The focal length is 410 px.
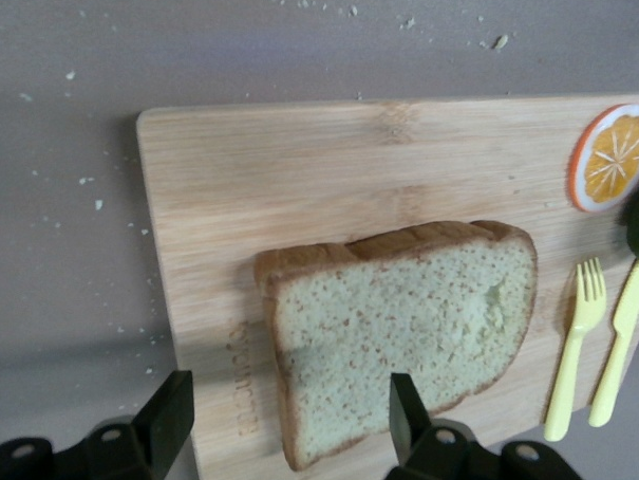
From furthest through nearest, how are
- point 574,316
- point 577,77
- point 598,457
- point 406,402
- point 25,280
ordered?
point 598,457
point 574,316
point 577,77
point 25,280
point 406,402

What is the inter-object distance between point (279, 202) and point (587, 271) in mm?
199

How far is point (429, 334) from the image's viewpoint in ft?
0.647

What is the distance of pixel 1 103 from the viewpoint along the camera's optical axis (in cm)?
13.1

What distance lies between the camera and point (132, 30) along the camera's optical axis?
0.448ft

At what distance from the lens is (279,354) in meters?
0.170

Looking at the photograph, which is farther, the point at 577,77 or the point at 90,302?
the point at 577,77

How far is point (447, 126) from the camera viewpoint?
0.178 meters

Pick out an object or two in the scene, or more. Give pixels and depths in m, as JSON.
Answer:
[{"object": "wooden cutting board", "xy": [256, 185], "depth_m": 0.157}]

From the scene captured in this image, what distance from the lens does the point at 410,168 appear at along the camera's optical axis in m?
0.179

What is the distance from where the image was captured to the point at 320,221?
173 mm

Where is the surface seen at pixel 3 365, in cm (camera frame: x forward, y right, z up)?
(16.3, -12.7, -5.0)

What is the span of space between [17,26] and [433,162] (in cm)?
15.8

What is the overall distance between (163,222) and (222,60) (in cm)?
6.3

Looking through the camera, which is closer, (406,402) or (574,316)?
(406,402)

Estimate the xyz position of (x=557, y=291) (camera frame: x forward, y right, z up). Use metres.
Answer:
(0.248, 0.146, -0.031)

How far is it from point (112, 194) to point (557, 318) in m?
0.262

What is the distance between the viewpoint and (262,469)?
21.8 cm
